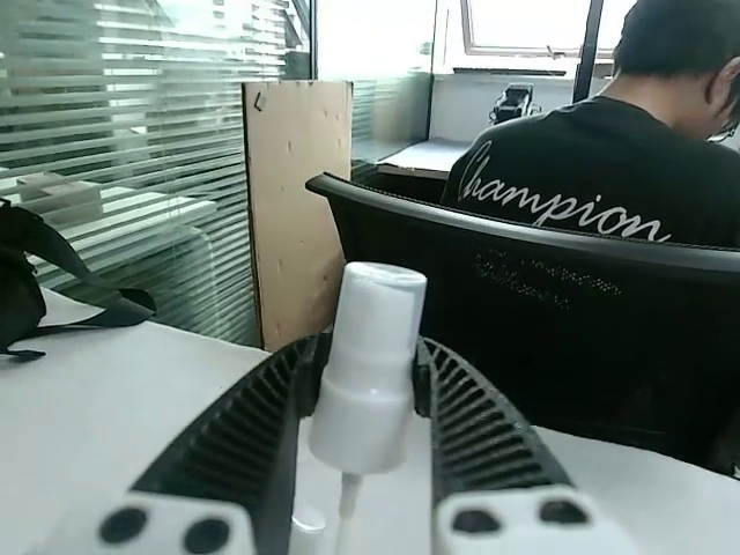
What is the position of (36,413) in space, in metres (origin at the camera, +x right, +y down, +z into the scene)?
(-0.315, 0.124, 0.477)

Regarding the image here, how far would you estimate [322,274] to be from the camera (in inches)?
58.77

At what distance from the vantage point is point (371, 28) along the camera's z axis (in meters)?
1.59

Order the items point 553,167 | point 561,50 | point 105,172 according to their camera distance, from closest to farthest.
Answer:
point 553,167 < point 105,172 < point 561,50

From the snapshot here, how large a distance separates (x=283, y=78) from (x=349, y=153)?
1.019 ft

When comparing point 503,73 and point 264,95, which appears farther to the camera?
point 503,73

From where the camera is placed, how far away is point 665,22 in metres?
0.67

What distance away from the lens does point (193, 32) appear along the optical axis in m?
1.02

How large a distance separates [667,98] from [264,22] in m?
0.88

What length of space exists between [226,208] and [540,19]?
1446mm

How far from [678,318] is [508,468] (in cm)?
43.5

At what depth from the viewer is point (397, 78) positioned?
1813 mm

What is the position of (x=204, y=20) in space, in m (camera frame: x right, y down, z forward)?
(-0.348, -0.508, 1.031)

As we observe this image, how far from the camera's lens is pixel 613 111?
67.3cm

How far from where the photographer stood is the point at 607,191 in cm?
63.2

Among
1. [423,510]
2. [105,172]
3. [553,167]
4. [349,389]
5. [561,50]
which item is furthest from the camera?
[561,50]

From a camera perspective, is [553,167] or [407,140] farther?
[407,140]

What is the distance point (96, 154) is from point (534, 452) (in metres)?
0.97

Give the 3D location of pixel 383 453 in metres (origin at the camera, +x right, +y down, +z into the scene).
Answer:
(0.001, 0.045, 0.134)

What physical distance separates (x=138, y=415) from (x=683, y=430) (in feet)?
1.75

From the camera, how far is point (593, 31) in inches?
58.34

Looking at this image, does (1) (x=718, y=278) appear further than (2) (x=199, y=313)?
No

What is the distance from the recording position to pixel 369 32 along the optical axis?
1.58 meters
